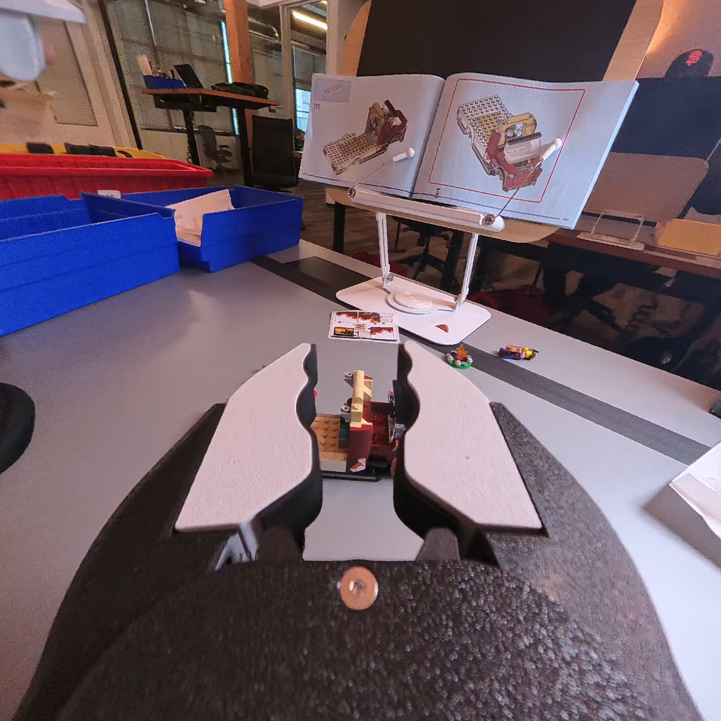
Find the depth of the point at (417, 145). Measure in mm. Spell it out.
Three hundred eighty-eight millimetres.

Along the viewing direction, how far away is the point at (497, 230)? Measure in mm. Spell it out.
Three hundred sixty-nine millimetres.

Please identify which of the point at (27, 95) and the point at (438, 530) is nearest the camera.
The point at (438, 530).

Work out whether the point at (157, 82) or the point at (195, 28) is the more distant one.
The point at (195, 28).

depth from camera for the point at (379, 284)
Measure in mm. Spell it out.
Five hundred ninety-three millimetres.

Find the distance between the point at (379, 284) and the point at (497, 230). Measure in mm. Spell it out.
Two hundred fifty-five millimetres.

